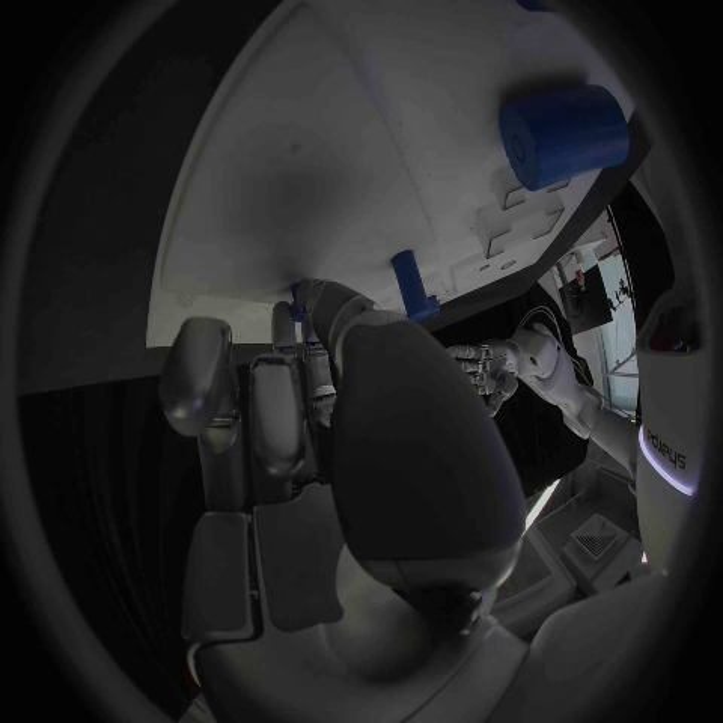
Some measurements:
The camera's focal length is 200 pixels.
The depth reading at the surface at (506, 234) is eleven centimetres.
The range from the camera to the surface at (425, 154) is seven centimetres.
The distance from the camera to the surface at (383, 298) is twenty-four centimetres.
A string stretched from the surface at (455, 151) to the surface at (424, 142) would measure two centimetres.
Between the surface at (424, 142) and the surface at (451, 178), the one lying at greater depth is the surface at (451, 178).
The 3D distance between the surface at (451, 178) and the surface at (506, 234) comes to six centimetres.
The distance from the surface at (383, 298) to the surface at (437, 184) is fifteen centimetres.
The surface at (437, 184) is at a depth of nine centimetres.
